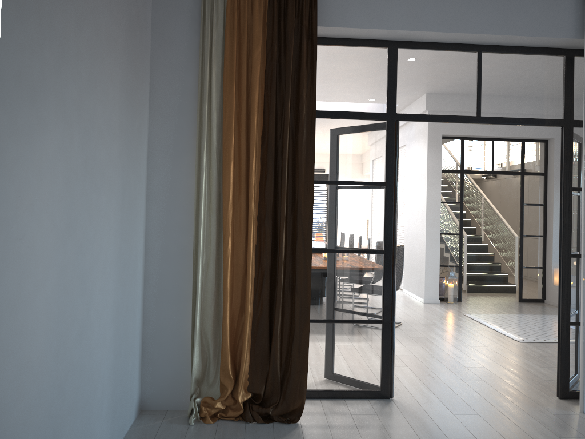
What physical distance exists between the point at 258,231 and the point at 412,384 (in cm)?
188

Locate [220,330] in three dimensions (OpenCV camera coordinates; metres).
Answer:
(-0.49, 0.85, 3.48)

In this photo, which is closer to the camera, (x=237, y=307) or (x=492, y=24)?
(x=237, y=307)

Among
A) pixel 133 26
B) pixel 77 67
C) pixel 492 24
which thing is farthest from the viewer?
pixel 492 24

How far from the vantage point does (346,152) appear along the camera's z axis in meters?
3.81

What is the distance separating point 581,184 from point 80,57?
3635mm

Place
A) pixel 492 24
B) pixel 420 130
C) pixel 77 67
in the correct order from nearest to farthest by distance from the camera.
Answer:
pixel 77 67, pixel 492 24, pixel 420 130

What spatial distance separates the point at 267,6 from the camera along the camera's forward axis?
351 cm

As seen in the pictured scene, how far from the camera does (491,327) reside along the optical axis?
635 cm

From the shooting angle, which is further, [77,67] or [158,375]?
[158,375]

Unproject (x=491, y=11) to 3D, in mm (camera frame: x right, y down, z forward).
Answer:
(1440, -1414, 3673)

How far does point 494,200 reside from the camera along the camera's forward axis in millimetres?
13388

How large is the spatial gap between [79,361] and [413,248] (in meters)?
7.15

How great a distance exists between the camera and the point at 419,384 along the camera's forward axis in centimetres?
413

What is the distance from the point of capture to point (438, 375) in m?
4.38

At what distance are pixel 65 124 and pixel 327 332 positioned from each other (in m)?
2.47

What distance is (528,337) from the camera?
19.0 ft

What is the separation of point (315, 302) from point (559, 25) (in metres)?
2.71

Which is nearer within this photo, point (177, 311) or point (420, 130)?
point (177, 311)

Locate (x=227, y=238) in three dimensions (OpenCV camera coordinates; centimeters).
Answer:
(-44, 21, 340)

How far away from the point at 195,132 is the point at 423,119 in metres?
1.71

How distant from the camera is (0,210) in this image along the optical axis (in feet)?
5.06

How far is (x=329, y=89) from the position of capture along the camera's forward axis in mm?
3812
